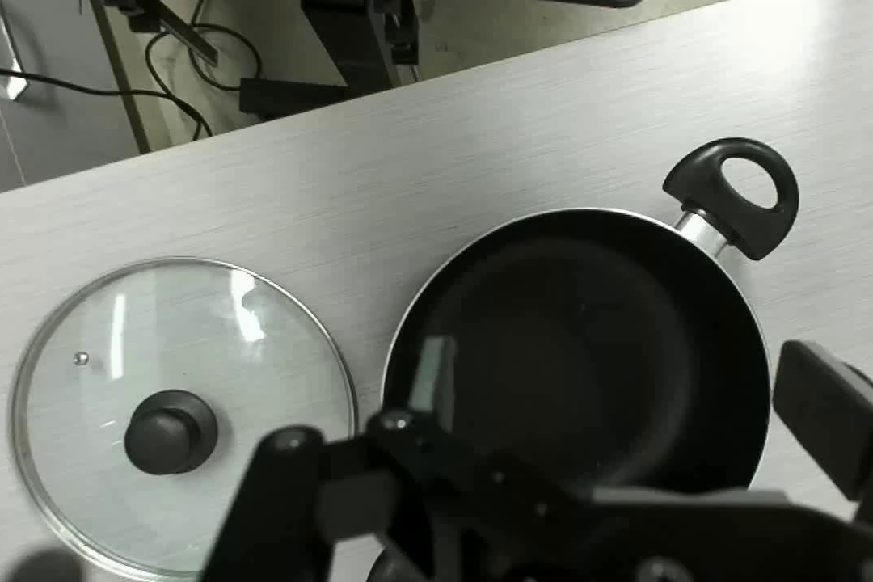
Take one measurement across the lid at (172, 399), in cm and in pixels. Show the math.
Physical size: about 24.8 cm
Edges: (44, 516), (289, 294)
Size in pixels = sqrt((289 - 44)^2 + (516 - 294)^2) = 331 px
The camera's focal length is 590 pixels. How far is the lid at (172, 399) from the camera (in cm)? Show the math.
Depth = focal length * physical size / size in pixels = 590 * 24.8 / 331 = 44.2 cm
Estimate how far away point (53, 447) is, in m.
0.446
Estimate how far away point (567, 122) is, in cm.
45.6
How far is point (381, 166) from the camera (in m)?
0.449
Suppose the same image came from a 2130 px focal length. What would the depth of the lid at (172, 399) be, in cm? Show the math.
Depth = focal length * physical size / size in pixels = 2130 * 24.8 / 331 = 159.6 cm
